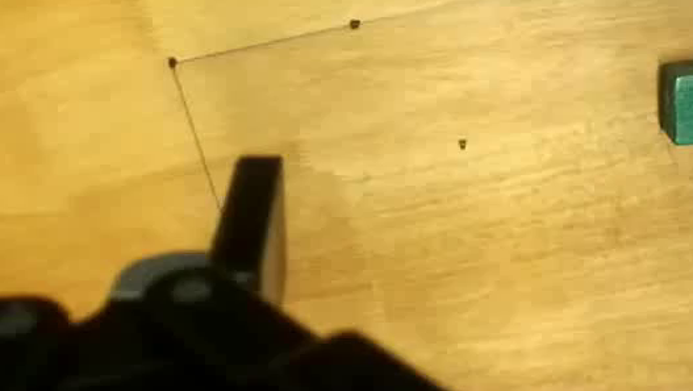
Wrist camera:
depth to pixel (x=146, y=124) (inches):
21
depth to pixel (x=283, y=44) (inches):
20
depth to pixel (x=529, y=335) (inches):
21
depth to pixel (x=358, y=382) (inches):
4
